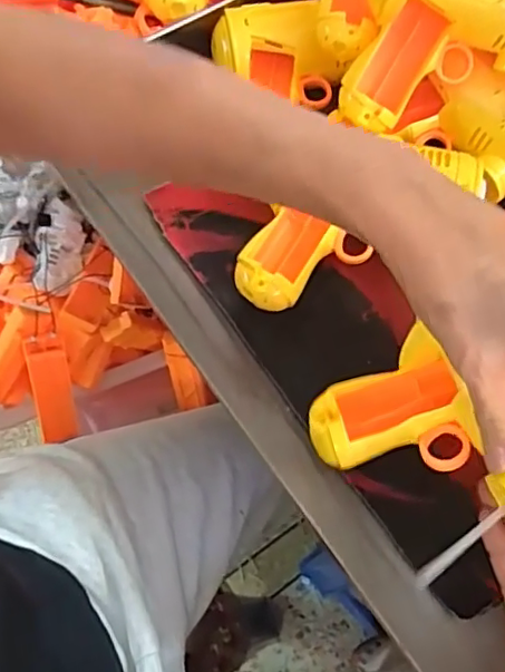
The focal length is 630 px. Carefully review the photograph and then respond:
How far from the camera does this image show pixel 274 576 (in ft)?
3.231

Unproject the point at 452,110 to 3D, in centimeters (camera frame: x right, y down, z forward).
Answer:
(13.1, -14.8, 40.2)

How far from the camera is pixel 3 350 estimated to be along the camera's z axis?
574 millimetres

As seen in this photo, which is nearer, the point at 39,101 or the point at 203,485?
the point at 39,101

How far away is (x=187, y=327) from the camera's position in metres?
0.393

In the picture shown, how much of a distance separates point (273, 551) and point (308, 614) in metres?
0.107

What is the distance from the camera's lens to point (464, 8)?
14.00 inches

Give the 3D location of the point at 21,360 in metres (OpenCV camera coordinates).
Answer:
(-0.205, 0.022, 0.586)

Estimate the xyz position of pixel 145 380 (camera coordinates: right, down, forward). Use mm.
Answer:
(-113, 48, 691)

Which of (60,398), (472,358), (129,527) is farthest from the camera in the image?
(60,398)

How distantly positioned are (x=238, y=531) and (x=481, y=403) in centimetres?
31.2

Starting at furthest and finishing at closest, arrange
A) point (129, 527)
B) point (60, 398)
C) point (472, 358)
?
point (60, 398), point (129, 527), point (472, 358)

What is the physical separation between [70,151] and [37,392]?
35.2 centimetres

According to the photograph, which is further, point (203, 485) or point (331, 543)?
point (203, 485)

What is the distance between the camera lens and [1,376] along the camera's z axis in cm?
59.0

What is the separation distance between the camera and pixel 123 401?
70.2 centimetres

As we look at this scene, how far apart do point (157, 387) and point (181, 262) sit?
30.8 cm

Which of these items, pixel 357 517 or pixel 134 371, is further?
pixel 134 371

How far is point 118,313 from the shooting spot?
0.582 meters

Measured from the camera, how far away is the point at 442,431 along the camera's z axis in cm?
31.4

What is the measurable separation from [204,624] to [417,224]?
1.295 feet

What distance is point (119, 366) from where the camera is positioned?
619mm
